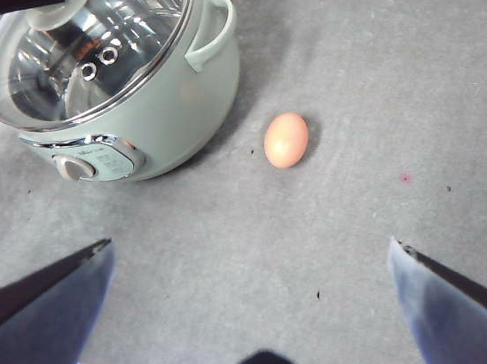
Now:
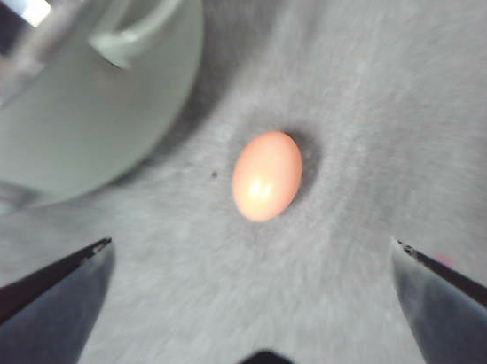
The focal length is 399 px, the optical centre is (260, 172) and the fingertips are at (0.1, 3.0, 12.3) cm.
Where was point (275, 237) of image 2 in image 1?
[296, 182]
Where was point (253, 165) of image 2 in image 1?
[275, 131]
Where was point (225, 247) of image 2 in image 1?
[263, 193]
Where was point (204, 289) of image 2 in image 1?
[253, 220]
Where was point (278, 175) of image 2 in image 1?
[292, 136]
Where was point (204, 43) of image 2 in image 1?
[240, 71]
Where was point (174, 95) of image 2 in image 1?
[226, 97]
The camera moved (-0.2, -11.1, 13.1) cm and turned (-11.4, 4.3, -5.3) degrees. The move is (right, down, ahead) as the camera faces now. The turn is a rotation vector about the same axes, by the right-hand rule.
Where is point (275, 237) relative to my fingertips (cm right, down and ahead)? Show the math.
In image 1: (296, 182)
Lens distortion: small
Without the rotation = (296, 182) rotated by (11.4, -4.3, 5.3) degrees = (269, 104)
Parallax in y = 104 - 237 = -133 px
Pixels from centre = 104 - 172 = -68 px
Depth = (focal length × move down - pixels from centre × move ahead) / parallax = (399 × (-11.1) - (-68) × 13.1) / (-133) = (-4428.9 - (-890.8)) / (-133) = -3538.1 / (-133) = 26.6 cm
Right of the camera = (x - centre x) × depth / focal length = (275 - 260) × 26.6 / 399 = 1.0 cm
Down from the camera = (y - centre y) × depth / focal length = (237 - 172) × 26.6 / 399 = 4.3 cm
From the fingertips = (right, down, depth) - fingertips = (1.0, 4.3, 26.6) - (0.1, 3.0, 12.3) = (0.9, 1.3, 14.3) cm
Is that point where the fingertips would close? no
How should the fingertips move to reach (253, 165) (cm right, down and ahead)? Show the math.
In image 1: (275, 131)
Lens distortion: small
Without the rotation = (275, 131) rotated by (11.4, -4.3, 5.3) degrees = (253, 48)
Parallax in y = 48 - 165 = -117 px
Pixels from centre = 48 - 172 = -124 px
Depth = (focal length × move down - pixels from centre × move ahead) / parallax = (399 × (-11.1) - (-124) × 13.1) / (-117) = (-4428.9 - (-1624.4)) / (-117) = -2804.5 / (-117) = 24.0 cm
Right of the camera = (x - centre x) × depth / focal length = (253 - 260) × 24.0 / 399 = -0.4 cm
Down from the camera = (y - centre y) × depth / focal length = (165 - 172) × 24.0 / 399 = -0.4 cm
From the fingertips = (right, down, depth) - fingertips = (-0.4, -0.4, 24.0) - (0.1, 3.0, 12.3) = (-0.5, -3.4, 11.7) cm
Is that point where the fingertips would close? no
